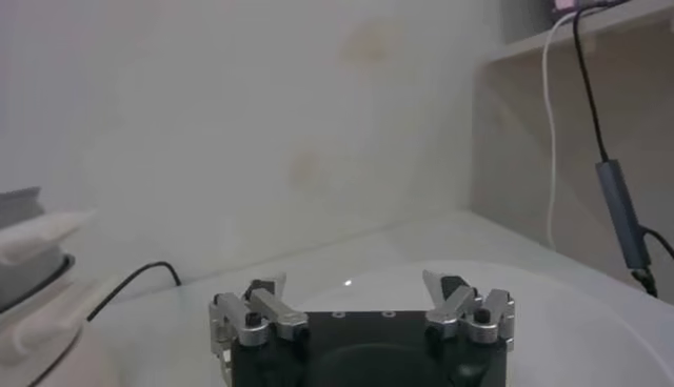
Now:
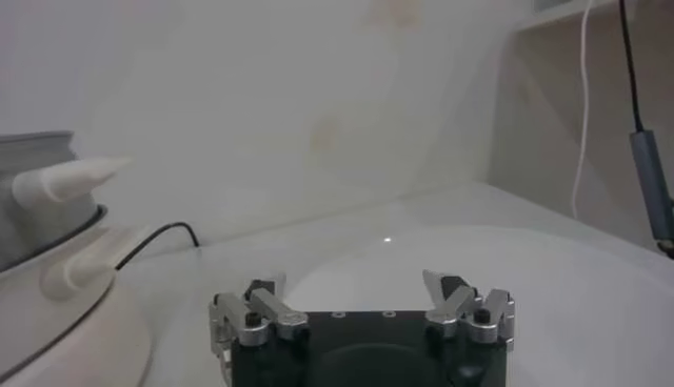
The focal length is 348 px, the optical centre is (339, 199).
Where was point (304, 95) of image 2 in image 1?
[282, 131]
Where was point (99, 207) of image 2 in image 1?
[66, 258]
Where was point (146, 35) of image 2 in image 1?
[125, 79]
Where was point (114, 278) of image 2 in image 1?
[80, 330]
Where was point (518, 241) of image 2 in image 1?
[492, 275]
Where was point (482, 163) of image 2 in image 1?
[463, 190]
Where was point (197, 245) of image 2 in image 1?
[179, 284]
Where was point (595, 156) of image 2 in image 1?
[574, 179]
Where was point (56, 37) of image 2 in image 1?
[35, 84]
